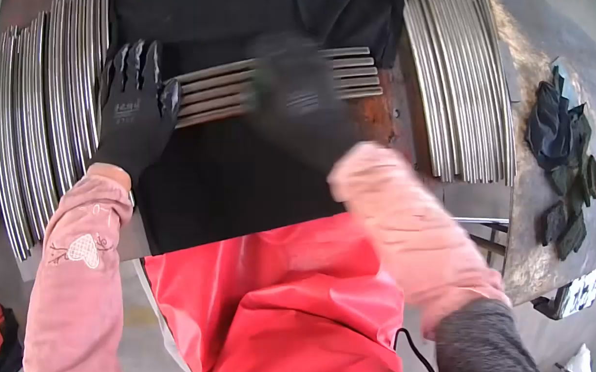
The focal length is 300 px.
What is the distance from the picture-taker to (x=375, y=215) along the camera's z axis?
1.010 feet

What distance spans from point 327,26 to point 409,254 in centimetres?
31.5

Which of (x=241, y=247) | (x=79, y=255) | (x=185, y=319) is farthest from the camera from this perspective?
(x=241, y=247)

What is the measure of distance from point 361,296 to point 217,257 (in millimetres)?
236

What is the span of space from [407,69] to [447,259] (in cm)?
28.8

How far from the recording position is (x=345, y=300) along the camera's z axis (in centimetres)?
41.8

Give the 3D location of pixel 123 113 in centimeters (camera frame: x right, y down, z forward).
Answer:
(-20.6, -9.1, 30.6)

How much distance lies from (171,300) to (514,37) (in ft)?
2.68

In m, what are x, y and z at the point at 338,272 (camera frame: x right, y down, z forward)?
(0.070, 0.148, 0.499)

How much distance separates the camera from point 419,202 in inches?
11.68

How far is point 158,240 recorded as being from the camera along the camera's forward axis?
366 millimetres

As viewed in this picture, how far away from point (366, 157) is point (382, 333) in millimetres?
324

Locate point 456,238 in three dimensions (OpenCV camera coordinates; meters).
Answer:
(0.166, 0.051, 0.278)

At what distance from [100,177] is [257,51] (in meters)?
0.23

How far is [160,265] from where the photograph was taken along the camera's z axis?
1.445 feet

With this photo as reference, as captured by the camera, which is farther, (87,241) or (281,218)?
(281,218)

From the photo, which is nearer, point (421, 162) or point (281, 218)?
point (281, 218)

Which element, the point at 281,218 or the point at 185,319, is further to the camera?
the point at 185,319

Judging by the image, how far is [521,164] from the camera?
45.0 centimetres

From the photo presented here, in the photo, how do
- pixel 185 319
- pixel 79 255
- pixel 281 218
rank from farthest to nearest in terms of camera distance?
pixel 185 319 → pixel 281 218 → pixel 79 255

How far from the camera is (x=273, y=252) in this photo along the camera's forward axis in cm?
52.4

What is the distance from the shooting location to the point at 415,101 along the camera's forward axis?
1.348 ft

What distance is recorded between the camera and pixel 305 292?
43.0 centimetres
